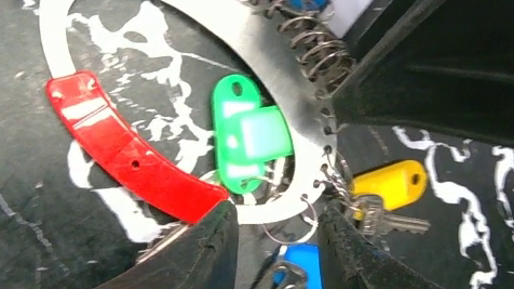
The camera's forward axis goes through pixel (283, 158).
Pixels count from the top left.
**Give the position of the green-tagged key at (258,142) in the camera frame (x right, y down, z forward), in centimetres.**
(-1.0, -0.7, 19.2)

